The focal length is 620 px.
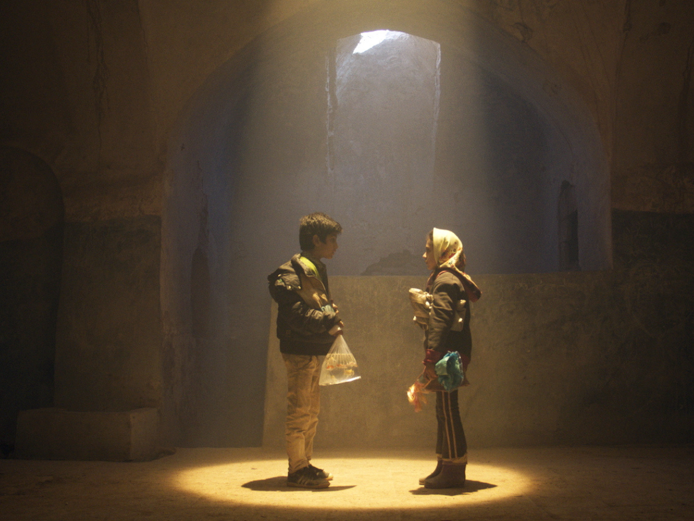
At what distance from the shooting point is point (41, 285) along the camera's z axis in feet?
22.7

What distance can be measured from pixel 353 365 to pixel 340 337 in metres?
0.21

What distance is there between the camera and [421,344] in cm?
599

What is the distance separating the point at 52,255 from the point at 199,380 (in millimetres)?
2327

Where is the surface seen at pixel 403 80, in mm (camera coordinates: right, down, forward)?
(1119, -3513, 12107)

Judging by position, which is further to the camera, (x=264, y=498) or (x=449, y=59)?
(x=449, y=59)

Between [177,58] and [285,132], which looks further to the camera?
[285,132]

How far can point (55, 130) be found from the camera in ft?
22.1

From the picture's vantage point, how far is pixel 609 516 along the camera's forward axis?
10.3 ft

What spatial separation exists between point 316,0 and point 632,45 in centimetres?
325

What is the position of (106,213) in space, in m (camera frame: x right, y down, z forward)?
(-2.47, -0.49, 6.48)

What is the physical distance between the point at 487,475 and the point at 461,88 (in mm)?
7633

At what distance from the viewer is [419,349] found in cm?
598

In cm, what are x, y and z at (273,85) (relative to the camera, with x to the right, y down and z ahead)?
(-124, -296, 1057)

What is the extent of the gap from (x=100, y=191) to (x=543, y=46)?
4.84m

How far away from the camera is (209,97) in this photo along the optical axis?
23.2 feet

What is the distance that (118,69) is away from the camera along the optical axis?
642cm

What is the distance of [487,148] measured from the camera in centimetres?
1043

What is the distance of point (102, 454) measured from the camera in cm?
570

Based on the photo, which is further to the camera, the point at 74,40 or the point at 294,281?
the point at 74,40

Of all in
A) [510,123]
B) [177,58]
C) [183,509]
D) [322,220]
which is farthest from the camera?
[510,123]

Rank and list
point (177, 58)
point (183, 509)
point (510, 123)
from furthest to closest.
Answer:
point (510, 123), point (177, 58), point (183, 509)

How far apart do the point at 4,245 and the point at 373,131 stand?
6815mm
